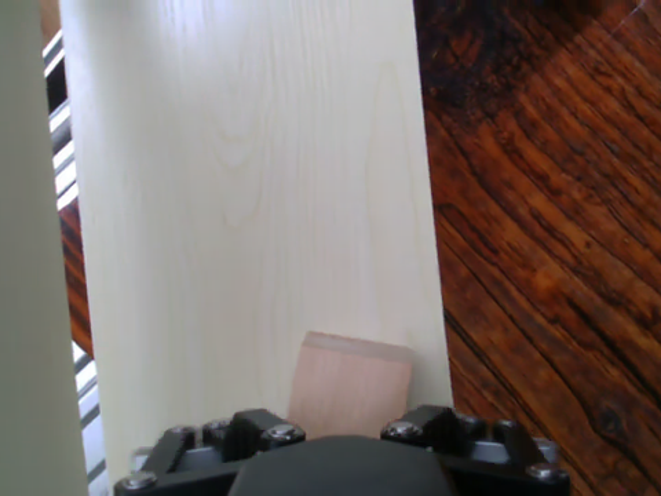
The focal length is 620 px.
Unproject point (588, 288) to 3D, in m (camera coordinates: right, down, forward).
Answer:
(0.237, 0.037, 0.563)

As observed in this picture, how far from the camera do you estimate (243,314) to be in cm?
30.9

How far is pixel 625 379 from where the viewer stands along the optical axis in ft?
1.844

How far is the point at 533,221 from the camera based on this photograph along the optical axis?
1.852ft

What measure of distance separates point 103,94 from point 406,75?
0.151 m

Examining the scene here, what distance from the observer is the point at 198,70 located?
12.29 inches

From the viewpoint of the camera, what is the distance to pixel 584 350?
56.3 centimetres

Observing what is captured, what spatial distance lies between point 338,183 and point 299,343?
81 millimetres

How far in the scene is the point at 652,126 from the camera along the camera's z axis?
1.840 ft

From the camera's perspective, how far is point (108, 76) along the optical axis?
12.40 inches

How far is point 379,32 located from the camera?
0.308 meters

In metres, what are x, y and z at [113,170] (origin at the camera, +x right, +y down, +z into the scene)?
(-0.107, -0.039, 0.314)

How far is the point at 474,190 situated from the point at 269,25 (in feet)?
1.012

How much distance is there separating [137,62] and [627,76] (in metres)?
0.448

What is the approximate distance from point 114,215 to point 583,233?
42.0cm

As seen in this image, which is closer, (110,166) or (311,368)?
(311,368)

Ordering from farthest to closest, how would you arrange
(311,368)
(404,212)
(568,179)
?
(568,179) → (404,212) → (311,368)

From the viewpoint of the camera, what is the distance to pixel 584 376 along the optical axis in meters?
0.563

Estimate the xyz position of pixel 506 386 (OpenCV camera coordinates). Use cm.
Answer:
(16.1, 12.7, 56.6)

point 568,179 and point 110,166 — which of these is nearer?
point 110,166

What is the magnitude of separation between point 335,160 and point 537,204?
31.8 cm

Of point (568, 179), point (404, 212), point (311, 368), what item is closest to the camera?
point (311, 368)

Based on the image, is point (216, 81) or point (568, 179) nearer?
point (216, 81)
